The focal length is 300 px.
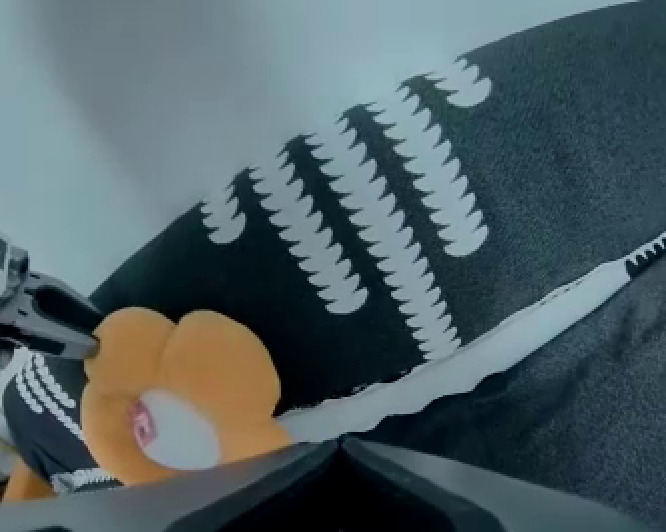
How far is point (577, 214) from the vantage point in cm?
25.8

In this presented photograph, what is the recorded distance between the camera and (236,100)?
281 mm

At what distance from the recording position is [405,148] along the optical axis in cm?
25.6

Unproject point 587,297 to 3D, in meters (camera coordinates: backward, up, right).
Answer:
(-0.278, -0.030, 0.288)

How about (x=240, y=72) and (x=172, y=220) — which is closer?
(x=240, y=72)

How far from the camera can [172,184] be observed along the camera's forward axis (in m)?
0.316

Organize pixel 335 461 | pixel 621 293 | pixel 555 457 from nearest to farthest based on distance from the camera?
1. pixel 335 461
2. pixel 555 457
3. pixel 621 293

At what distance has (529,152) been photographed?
9.64 inches

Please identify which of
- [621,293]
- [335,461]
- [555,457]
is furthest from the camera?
[621,293]

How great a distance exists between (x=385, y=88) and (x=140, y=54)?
24.7cm

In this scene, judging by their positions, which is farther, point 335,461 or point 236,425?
point 236,425

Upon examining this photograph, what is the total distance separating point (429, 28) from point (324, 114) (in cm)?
13.7

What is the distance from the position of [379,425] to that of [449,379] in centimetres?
9.9

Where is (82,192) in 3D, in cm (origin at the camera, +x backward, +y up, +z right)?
(-30.6, 9.5, -30.1)

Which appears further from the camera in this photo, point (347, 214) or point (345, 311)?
point (345, 311)

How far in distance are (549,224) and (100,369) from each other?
51.3cm

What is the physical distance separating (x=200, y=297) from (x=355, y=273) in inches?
6.69

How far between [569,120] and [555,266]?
15.1 cm

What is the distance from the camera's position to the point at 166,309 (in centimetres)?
32.3

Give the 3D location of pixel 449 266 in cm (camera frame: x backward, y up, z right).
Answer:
(-28.5, 0.1, 11.5)

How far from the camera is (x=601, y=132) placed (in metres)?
0.230

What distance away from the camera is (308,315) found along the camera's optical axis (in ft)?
1.022

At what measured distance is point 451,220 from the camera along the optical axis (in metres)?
0.271
